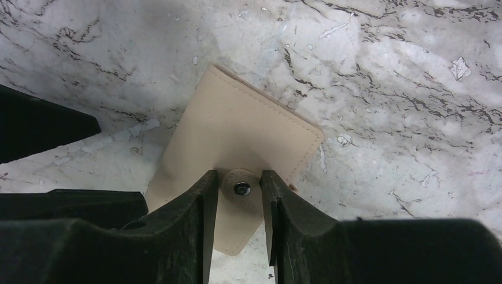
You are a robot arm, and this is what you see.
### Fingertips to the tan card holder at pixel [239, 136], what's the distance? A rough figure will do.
0.02 meters

